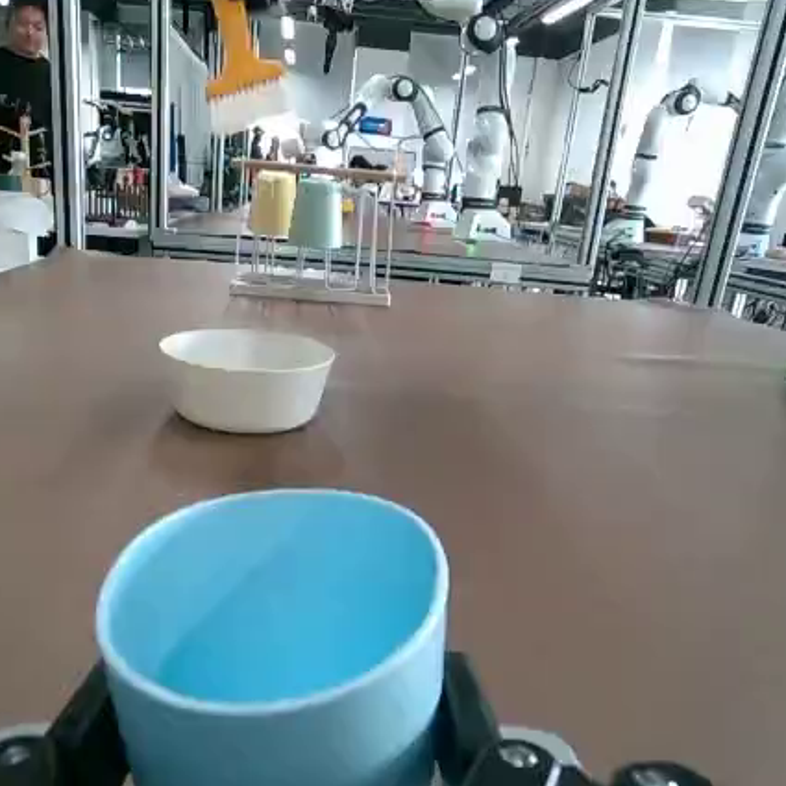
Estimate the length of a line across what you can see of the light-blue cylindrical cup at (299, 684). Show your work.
True span ~ 5.7 cm
Edge pixels: (110, 684), (441, 684)
Apparent span = 441 - 110 = 331 px
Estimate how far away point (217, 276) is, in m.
1.16
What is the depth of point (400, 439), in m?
0.48
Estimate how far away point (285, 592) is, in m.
0.18
